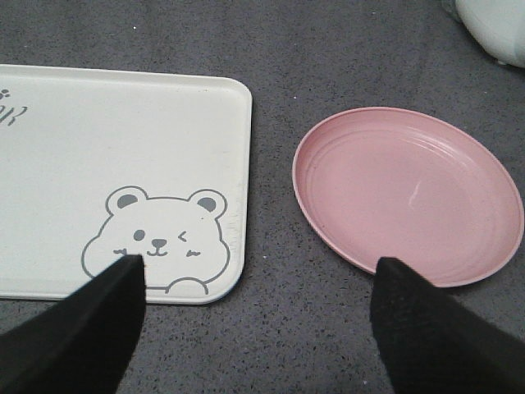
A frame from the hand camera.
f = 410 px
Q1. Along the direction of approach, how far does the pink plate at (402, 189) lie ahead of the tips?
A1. 250 mm.

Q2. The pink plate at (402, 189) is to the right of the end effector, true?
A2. Yes.

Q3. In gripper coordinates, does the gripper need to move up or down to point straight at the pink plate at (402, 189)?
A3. Down.

